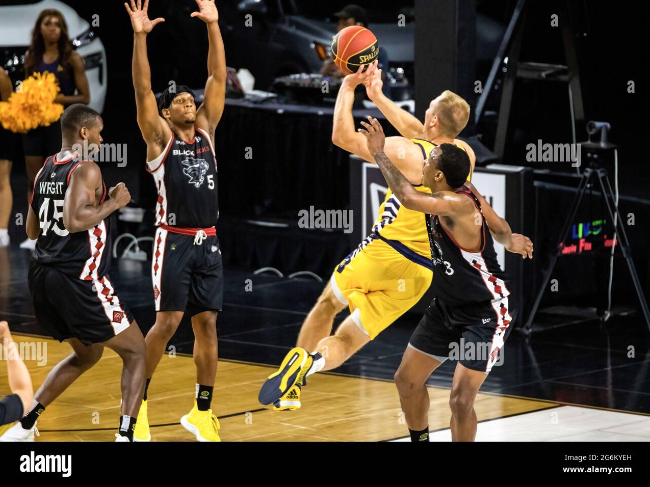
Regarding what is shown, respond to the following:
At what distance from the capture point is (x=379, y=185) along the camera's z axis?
18547 millimetres

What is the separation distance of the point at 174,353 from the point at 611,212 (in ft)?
12.6

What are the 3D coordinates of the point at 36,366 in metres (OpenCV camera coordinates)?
(-2.12, 0.90, 16.11)

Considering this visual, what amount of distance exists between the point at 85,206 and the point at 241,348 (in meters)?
5.90

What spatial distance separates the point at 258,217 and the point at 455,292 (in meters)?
11.6

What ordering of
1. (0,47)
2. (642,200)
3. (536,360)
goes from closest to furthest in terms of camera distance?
(536,360), (642,200), (0,47)

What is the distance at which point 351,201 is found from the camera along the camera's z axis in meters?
19.1

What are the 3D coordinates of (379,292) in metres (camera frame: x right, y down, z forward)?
(0.32, 0.29, 12.87)

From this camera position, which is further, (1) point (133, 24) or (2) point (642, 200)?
(2) point (642, 200)

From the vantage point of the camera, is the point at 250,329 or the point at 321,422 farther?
the point at 250,329

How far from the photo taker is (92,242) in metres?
11.7

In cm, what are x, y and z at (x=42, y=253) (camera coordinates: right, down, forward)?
(-152, 5, 1179)

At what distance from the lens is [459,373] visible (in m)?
10.8

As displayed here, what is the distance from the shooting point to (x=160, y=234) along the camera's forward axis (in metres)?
12.8

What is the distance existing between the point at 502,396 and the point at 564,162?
8873mm

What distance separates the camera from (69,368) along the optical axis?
1232 cm

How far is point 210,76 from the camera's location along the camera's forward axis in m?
13.1

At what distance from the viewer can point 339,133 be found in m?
12.6

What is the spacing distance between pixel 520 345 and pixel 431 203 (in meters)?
6.67

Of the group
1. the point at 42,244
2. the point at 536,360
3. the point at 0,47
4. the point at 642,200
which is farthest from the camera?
the point at 0,47

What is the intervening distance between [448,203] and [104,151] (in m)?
13.6

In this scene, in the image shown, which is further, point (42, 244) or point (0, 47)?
point (0, 47)

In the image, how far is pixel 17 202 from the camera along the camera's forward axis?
90.8 ft
